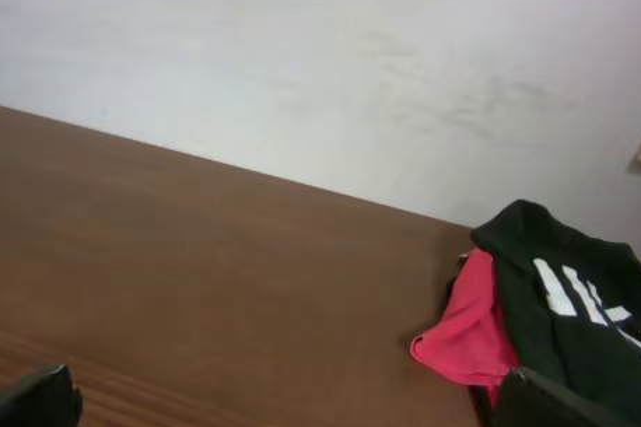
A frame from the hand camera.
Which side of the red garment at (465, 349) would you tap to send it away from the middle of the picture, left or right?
Left.

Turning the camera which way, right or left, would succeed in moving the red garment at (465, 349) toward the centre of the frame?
Right.

